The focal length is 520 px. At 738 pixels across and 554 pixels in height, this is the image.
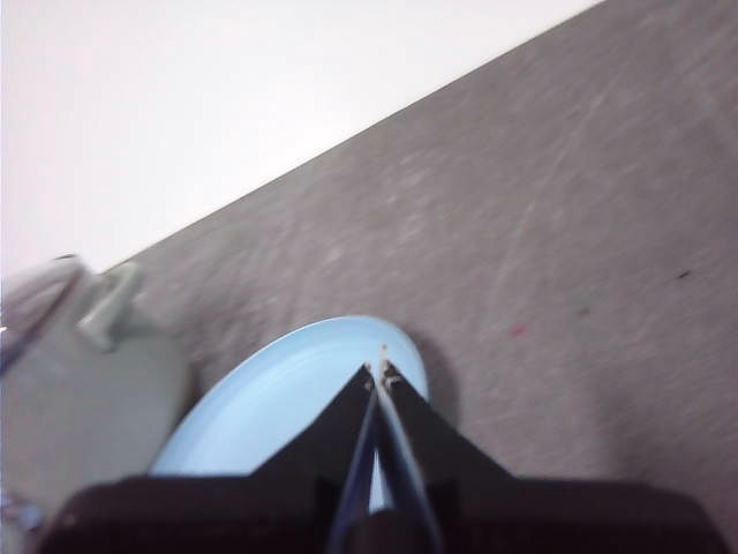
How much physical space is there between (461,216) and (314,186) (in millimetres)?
316

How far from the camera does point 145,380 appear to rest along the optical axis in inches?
14.04

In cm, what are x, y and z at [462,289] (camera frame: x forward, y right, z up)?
(35.6, 5.8, -0.9)

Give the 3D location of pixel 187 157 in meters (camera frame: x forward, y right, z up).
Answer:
(0.831, -0.304, 0.188)

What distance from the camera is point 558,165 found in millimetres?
411

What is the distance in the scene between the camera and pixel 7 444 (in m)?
0.287

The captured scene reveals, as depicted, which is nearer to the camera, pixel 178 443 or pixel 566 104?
pixel 178 443

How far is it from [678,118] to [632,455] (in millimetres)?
269

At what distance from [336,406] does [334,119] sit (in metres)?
0.728

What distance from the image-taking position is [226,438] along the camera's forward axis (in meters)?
0.359

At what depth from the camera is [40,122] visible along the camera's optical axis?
2.654ft

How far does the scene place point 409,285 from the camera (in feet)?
1.295

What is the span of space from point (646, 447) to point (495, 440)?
0.067 metres

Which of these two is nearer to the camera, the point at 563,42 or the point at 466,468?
the point at 466,468

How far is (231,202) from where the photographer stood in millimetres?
868

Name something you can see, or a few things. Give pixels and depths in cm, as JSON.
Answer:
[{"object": "plate", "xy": [271, 398], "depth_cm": 36.7}]

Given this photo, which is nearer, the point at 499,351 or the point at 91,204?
the point at 499,351

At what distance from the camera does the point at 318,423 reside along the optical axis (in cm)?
9.6
